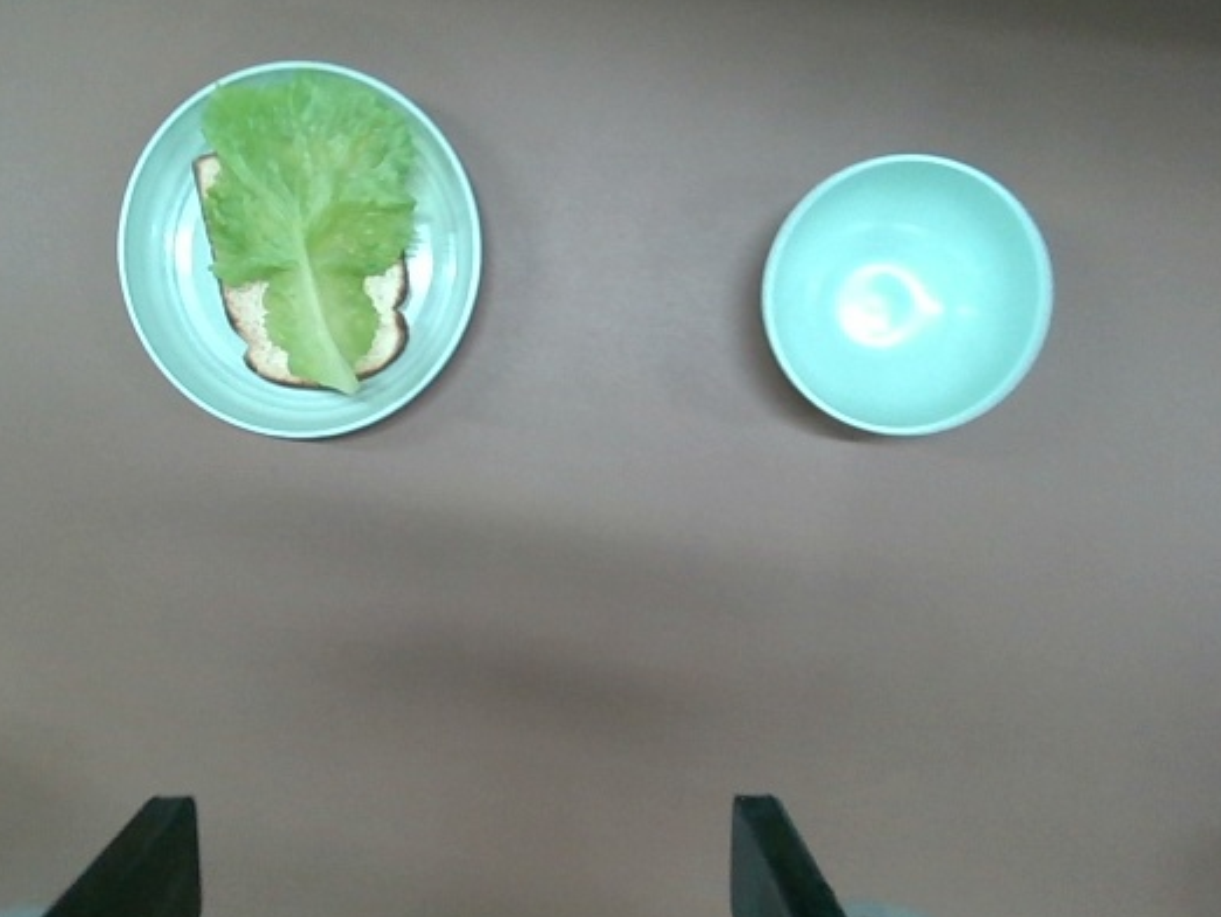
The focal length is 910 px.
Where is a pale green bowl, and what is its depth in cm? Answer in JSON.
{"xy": [908, 270], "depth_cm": 47.3}
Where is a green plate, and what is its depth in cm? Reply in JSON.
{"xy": [171, 293], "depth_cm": 50.4}
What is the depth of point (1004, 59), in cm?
47.5
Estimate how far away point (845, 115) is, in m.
0.484
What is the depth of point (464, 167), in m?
0.501
